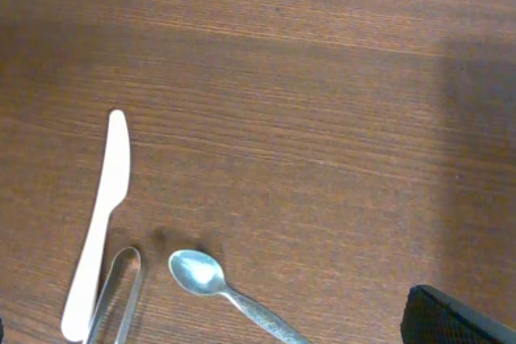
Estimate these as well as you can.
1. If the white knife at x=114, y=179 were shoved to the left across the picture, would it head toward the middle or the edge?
The edge
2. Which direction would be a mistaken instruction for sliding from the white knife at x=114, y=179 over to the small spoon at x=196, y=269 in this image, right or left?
Left
